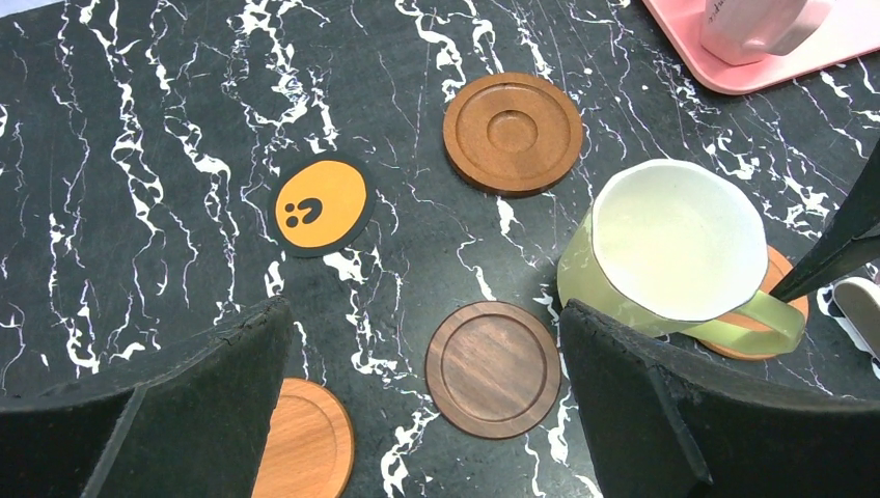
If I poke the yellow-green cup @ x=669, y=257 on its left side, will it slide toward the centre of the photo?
no
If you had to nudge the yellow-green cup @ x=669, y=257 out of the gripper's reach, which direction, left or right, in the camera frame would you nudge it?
right
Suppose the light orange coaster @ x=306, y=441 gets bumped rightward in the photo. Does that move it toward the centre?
yes
